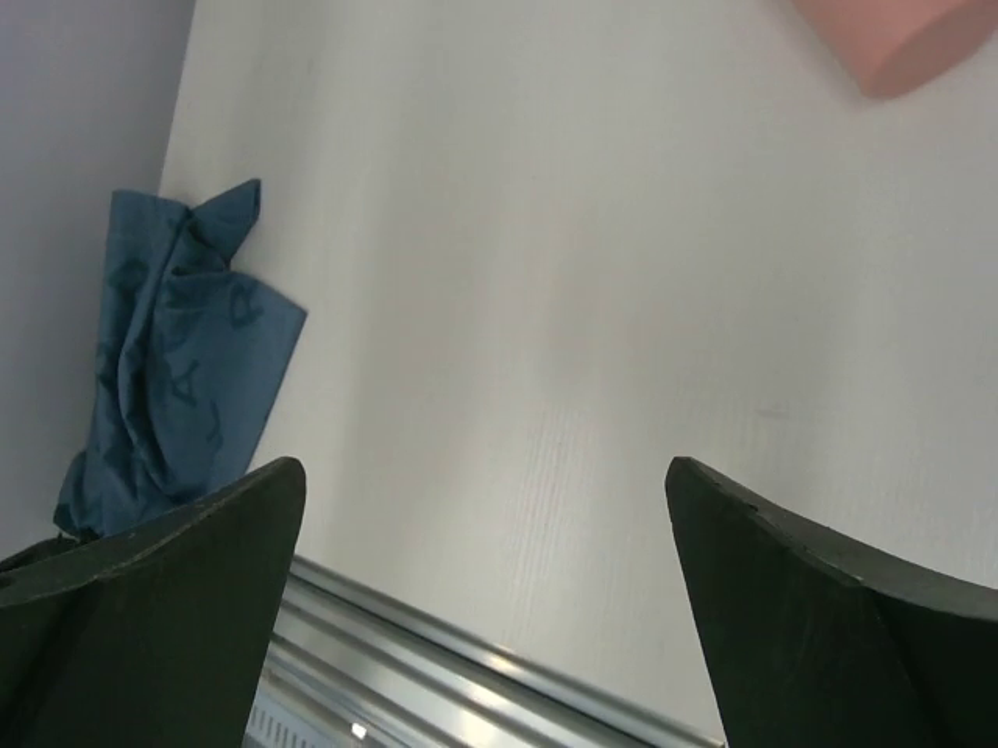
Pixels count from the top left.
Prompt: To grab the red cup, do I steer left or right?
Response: right

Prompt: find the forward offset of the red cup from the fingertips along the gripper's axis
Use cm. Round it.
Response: 20

